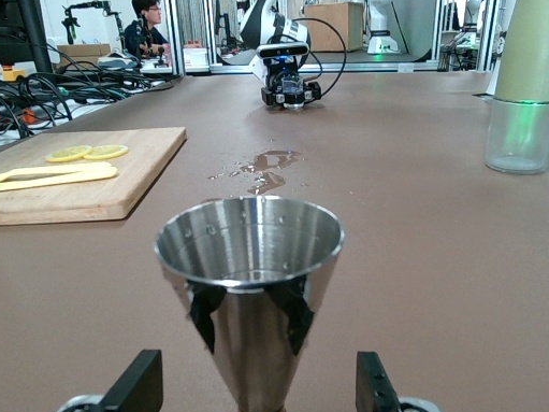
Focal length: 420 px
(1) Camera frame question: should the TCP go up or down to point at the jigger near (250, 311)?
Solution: Up
